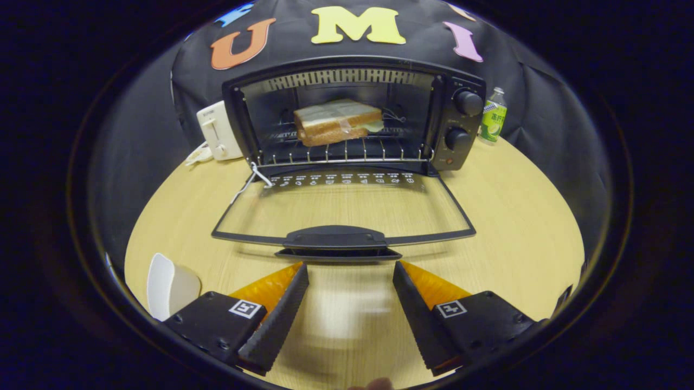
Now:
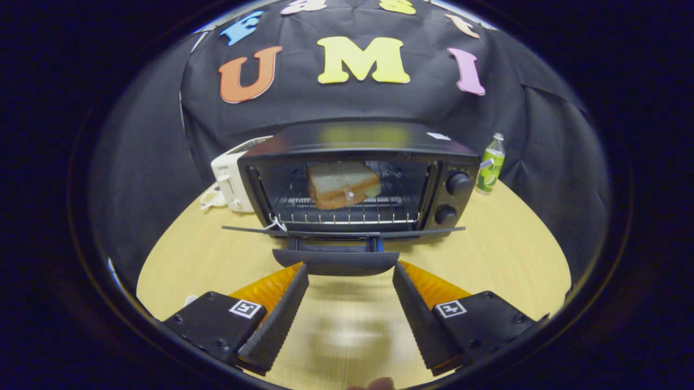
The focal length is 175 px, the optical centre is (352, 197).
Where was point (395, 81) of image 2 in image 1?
[391, 42]
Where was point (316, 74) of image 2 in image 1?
[310, 36]
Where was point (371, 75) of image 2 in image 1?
[365, 36]
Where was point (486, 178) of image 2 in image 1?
[490, 127]
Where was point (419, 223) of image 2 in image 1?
[428, 149]
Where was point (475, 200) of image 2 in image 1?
[479, 147]
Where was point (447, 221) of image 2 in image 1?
[458, 146]
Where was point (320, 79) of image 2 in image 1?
[313, 40]
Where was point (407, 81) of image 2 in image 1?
[403, 43]
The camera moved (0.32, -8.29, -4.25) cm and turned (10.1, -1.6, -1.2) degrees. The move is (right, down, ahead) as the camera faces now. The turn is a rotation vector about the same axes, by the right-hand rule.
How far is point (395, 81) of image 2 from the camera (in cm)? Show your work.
Same point in image 1: (391, 42)
Lens distortion: too large to triangulate
Depth by eye ≈ 49.8 cm
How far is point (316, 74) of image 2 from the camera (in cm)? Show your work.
Same point in image 1: (310, 36)
Lens distortion: too large to triangulate
Depth by eye ≈ 47.5 cm
